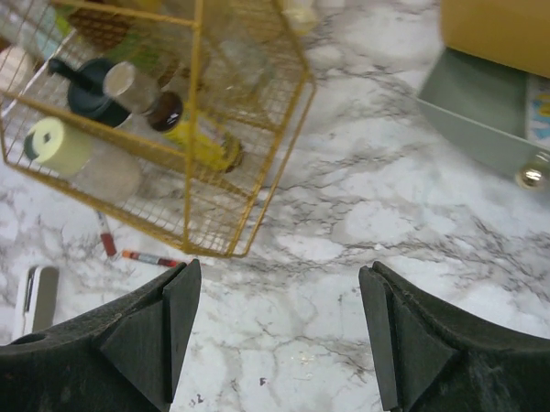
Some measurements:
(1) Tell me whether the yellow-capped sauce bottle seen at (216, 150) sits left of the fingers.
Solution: Yes.
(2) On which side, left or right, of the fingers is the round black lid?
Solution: Left.
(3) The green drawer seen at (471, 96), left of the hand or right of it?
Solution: Right.
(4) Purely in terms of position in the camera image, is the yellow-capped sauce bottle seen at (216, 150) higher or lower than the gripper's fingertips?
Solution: Higher.
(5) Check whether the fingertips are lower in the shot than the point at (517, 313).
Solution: No.
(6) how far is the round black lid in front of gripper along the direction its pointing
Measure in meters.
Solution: 0.213 metres.
